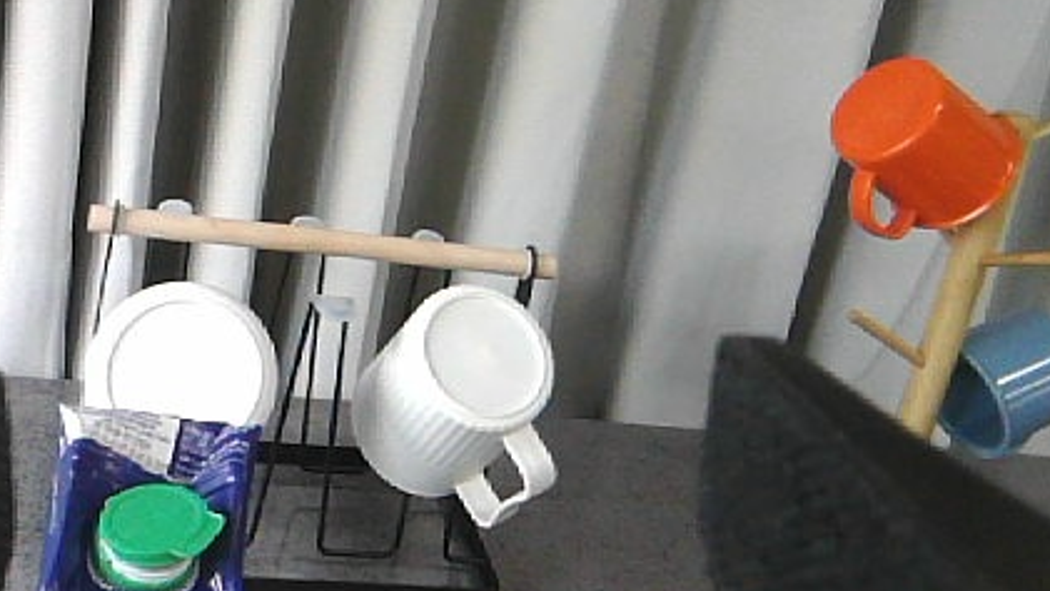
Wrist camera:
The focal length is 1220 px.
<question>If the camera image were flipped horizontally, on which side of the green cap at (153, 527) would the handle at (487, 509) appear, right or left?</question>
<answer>left</answer>
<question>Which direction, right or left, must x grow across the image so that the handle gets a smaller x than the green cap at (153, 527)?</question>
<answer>left</answer>
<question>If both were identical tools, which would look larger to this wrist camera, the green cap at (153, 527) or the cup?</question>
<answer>the green cap</answer>
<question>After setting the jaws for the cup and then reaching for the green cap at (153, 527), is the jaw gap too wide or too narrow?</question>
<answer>too wide</answer>
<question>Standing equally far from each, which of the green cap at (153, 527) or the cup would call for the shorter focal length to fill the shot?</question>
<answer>the cup</answer>
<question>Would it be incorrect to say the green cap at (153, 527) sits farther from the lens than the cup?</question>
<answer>yes</answer>
